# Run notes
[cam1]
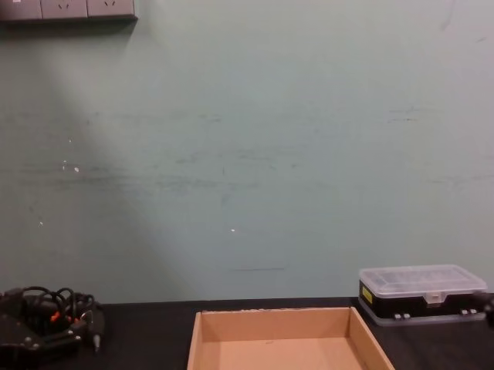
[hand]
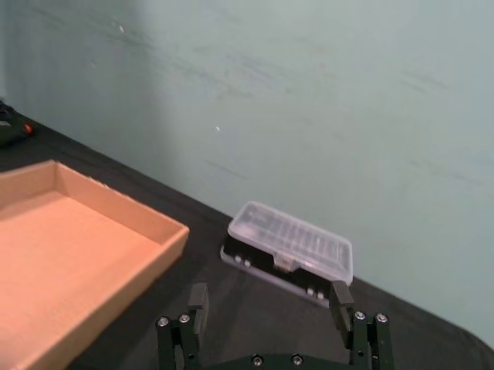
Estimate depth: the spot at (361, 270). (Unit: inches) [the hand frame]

28.3

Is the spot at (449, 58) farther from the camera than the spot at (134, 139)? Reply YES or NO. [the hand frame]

NO

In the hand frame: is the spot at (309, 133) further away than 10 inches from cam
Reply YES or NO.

YES

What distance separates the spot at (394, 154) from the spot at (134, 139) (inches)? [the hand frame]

26.0

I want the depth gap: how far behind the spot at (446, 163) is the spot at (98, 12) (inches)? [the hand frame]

7.2

